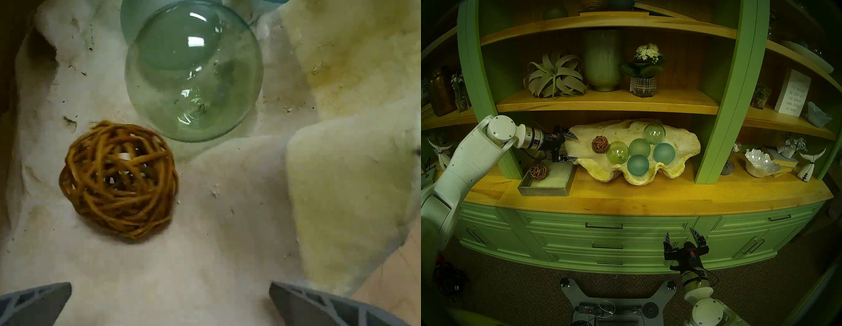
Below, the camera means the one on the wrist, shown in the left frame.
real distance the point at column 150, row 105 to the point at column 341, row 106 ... 135 millimetres
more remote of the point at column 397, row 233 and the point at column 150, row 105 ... the point at column 150, row 105
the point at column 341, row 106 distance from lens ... 216 millimetres
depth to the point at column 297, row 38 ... 230 millimetres
